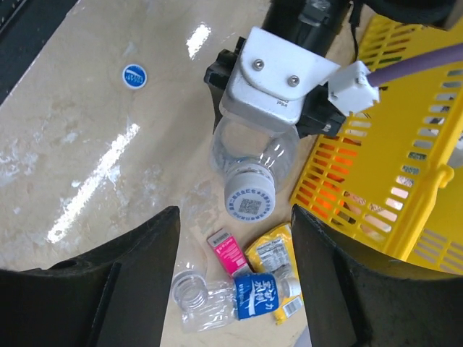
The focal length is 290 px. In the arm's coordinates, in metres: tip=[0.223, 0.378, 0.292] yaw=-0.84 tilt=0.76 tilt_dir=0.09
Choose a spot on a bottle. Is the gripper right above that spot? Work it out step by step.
Bottle: at (255, 160)
Going straight down, the gripper lands at: (135, 139)
Error right in the picture ≈ 0.028 m
Error up in the picture ≈ 0.019 m (measured parallel to the ground, though from here the point appears below the landing spot)
Picture right, in the arm's axes = (cos(yaw), sin(yaw)) = (cos(-0.84), sin(-0.84)) = (0.667, -0.745)
Picture up, in the arm's axes = (-sin(yaw), cos(yaw)) = (0.745, 0.667)
Move = error right × picture right + error up × picture up = 0.028 × (0.667, -0.745) + 0.019 × (0.745, 0.667) = (0.033, -0.008) m
New position = tip + move = (0.223, 0.378) + (0.033, -0.008) = (0.256, 0.370) m
Length of the move = √(0.033² + (-0.008)²) = 0.034 m
Lined up (within 0.02 m)? 0.034 ≥ 0.02, so no
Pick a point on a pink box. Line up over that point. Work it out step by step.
Pink box: at (226, 247)
Going straight down, the gripper lands at: (135, 139)
Error right in the picture ≈ 0.115 m
Error up in the picture ≈ -0.180 m
Picture right, in the arm's axes = (cos(yaw), sin(yaw)) = (cos(-0.84), sin(-0.84)) = (0.667, -0.745)
Picture up, in the arm's axes = (-sin(yaw), cos(yaw)) = (0.745, 0.667)
Move = error right × picture right + error up × picture up = 0.115 × (0.667, -0.745) + (-0.180) × (0.745, 0.667) = (-0.057, -0.206) m
New position = tip + move = (0.223, 0.378) + (-0.057, -0.206) = (0.166, 0.172) m
Length of the move = √((-0.057)² + (-0.206)²) = 0.214 m
Lined up to begin with (within 0.02 m)? 0.214 ≥ 0.02, so no
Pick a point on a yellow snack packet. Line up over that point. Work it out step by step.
Yellow snack packet: at (270, 252)
Going straight down, the gripper lands at: (135, 139)
Error right in the picture ≈ 0.204 m
Error up in the picture ≈ -0.215 m
Picture right, in the arm's axes = (cos(yaw), sin(yaw)) = (cos(-0.84), sin(-0.84)) = (0.667, -0.745)
Picture up, in the arm's axes = (-sin(yaw), cos(yaw)) = (0.745, 0.667)
Move = error right × picture right + error up × picture up = 0.204 × (0.667, -0.745) + (-0.215) × (0.745, 0.667) = (-0.024, -0.295) m
New position = tip + move = (0.223, 0.378) + (-0.024, -0.295) = (0.199, 0.083) m
Length of the move = √((-0.024)² + (-0.295)²) = 0.296 m
Lined up to begin with (within 0.02 m)? 0.296 ≥ 0.02, so no
